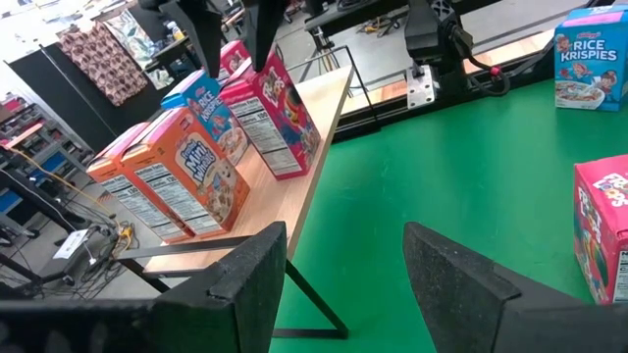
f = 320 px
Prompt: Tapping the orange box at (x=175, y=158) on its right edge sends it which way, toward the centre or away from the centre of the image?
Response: Away from the centre

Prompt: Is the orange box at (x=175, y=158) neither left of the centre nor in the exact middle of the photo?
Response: No

